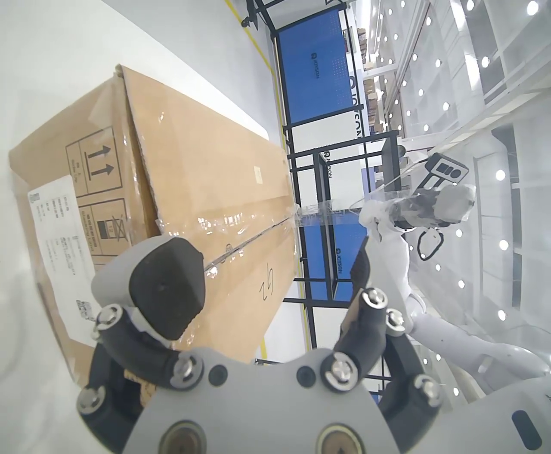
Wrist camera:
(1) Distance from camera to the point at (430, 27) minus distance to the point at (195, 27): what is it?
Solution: 1.81 meters.
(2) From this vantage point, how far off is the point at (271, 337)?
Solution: 2.15 meters.
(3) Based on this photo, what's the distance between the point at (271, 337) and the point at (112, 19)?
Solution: 2.39 meters.
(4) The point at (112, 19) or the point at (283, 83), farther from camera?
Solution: The point at (283, 83).
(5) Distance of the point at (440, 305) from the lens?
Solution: 4.08 meters.
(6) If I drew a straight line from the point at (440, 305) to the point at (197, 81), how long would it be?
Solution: 5.61 meters.
